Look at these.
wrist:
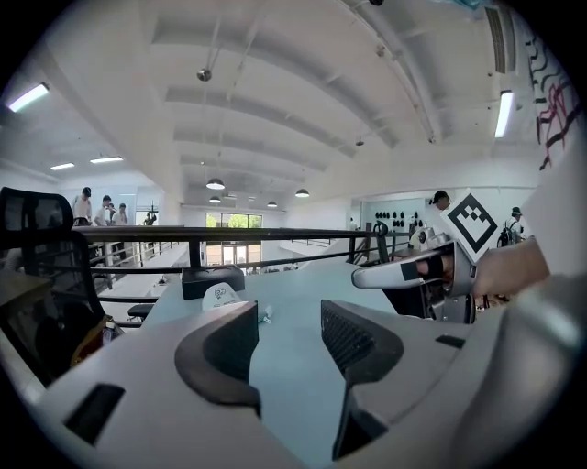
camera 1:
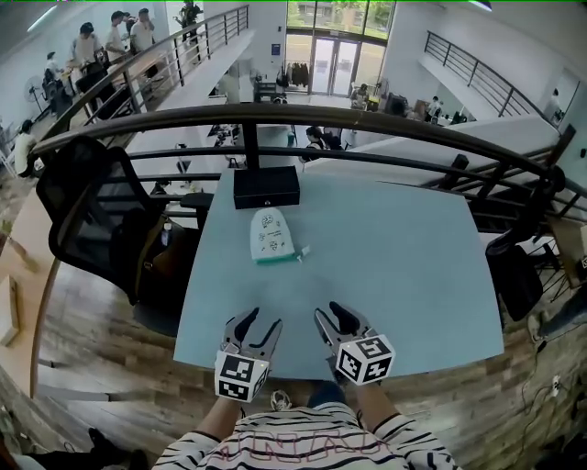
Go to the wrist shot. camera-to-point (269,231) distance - 903 mm
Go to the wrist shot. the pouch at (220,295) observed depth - 382 mm
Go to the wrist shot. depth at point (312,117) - 2973 mm
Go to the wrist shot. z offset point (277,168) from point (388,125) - 2636 mm
